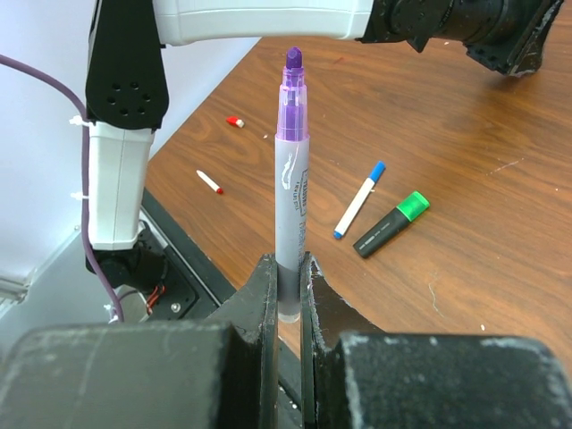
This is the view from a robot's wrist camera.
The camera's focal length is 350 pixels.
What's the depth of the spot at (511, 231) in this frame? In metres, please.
Maybe 0.385 metres.
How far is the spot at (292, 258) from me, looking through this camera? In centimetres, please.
The camera is 12.8 centimetres from the spot at (292, 258).
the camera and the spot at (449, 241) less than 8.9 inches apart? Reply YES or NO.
NO
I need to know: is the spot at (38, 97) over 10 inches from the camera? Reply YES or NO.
YES
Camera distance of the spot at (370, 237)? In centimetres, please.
Around 43.8 centimetres.
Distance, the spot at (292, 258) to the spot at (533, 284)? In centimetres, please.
Just about 33.9 centimetres.
